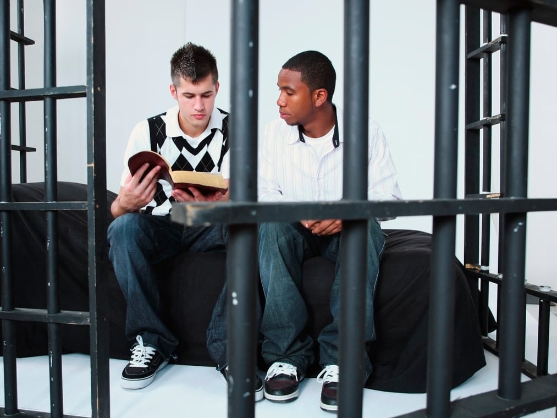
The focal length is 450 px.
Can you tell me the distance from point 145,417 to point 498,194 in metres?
1.12

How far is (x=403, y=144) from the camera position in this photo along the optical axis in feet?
9.29

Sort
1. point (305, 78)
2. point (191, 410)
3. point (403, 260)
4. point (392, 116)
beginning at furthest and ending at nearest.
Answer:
point (392, 116), point (305, 78), point (403, 260), point (191, 410)

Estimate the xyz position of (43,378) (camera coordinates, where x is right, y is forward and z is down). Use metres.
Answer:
(-0.65, 1.24, 0.47)

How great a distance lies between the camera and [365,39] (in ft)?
1.58

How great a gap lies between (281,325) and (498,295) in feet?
2.61

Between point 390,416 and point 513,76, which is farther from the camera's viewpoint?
point 390,416

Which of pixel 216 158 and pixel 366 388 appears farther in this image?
pixel 216 158

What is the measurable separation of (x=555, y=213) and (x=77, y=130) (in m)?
3.07

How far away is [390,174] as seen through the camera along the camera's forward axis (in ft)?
4.67

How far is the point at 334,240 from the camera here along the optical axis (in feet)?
4.40

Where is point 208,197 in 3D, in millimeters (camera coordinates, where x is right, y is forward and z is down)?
(-189, 1226, -32)

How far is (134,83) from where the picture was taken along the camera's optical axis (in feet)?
10.4

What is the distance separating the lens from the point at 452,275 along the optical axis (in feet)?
1.76

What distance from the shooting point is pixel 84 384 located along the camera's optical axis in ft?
3.93

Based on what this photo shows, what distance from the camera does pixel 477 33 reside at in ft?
5.25

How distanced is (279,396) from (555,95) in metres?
2.29

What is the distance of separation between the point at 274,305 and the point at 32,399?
0.64 m

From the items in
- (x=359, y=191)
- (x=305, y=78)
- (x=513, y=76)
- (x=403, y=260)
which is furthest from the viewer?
(x=305, y=78)

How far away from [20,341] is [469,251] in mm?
1515

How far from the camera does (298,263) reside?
4.23 feet

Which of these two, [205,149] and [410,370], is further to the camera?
[205,149]

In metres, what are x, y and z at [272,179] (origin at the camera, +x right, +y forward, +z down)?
(-0.02, 1.58, -0.10)
